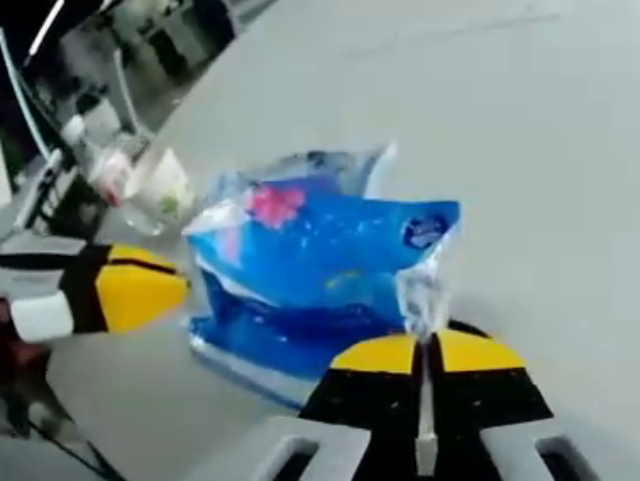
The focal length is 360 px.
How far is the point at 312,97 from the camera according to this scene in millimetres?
429

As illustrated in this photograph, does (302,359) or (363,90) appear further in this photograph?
(363,90)

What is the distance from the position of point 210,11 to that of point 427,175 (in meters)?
3.316

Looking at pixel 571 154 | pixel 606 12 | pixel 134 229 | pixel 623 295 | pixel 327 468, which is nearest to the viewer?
pixel 327 468

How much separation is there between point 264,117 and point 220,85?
10.45 inches

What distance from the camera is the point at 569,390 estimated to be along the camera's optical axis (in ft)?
0.465

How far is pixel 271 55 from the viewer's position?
60.7 cm

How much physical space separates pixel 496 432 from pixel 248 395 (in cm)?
21.9

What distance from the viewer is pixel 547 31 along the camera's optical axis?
284mm

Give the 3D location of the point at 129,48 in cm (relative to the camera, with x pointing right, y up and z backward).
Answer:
(-272.0, 227.1, -379.2)

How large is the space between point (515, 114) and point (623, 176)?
0.365 feet

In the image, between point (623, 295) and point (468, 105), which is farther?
point (468, 105)

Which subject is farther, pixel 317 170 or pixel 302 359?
pixel 317 170

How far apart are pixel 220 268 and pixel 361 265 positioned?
0.240ft

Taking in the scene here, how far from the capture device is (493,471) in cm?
5.1

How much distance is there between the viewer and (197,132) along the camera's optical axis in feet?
1.823

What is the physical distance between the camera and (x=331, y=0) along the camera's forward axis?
674mm

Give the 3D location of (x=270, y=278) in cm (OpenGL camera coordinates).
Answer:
(-2.5, -1.9, -17.4)

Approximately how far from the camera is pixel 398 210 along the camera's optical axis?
165mm

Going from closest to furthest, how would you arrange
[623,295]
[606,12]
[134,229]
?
[623,295] < [606,12] < [134,229]

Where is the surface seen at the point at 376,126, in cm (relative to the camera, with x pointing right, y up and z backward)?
(5.3, 11.1, -33.2)

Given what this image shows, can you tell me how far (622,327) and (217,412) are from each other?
0.907 ft

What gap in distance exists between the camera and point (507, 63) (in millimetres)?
289
